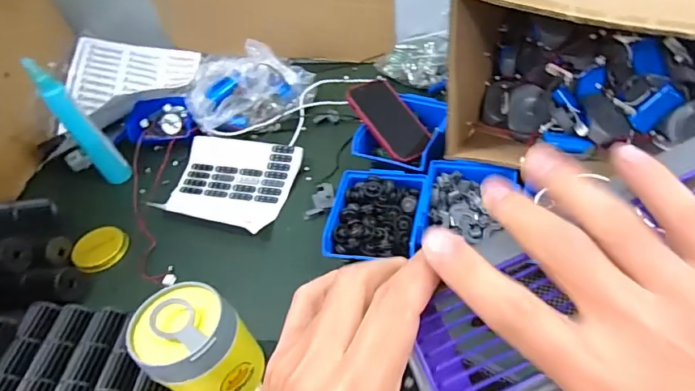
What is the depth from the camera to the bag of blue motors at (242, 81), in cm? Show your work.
Edges: (191, 82), (313, 82)
Actual span across the line of sight: about 20.8 cm
Span in pixels = 313 - 191 = 122 px
Focal length: about 450 px
Distance from the camera = focal length * actual span / span in pixels = 450 * 20.8 / 122 = 76.7 cm
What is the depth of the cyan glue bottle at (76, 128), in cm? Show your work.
Edges: (23, 59), (125, 183)
Actual span across the line of sight: about 23.6 cm
Span in pixels = sqrt((125 - 23)^2 + (183 - 59)^2) = 161 px
Distance from the camera = focal length * actual span / span in pixels = 450 * 23.6 / 161 = 66.0 cm
